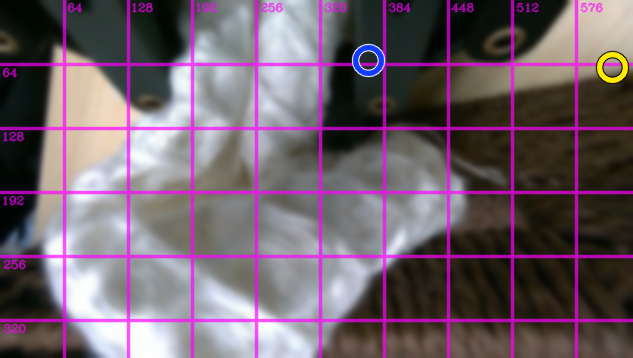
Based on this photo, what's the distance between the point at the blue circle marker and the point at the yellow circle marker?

5.5 inches

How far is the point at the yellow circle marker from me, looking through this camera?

5.3 inches

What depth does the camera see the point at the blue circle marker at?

2.4 inches

